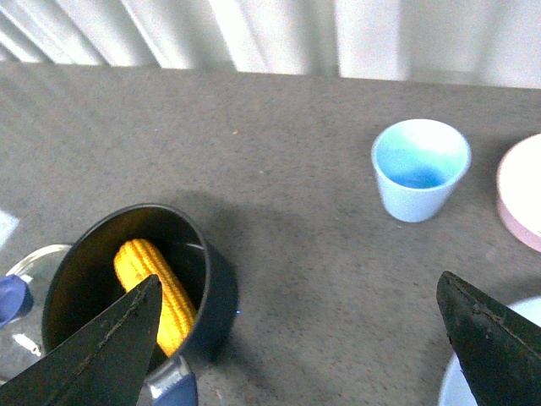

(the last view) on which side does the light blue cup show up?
right

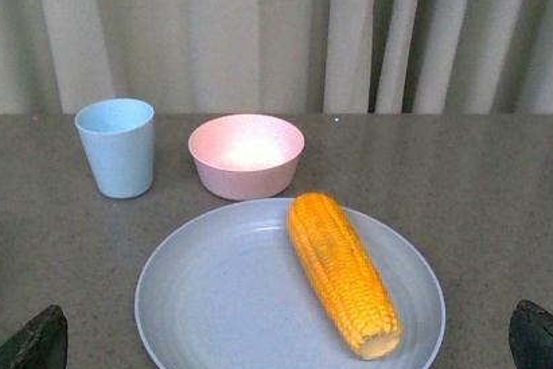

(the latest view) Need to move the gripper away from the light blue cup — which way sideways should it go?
right

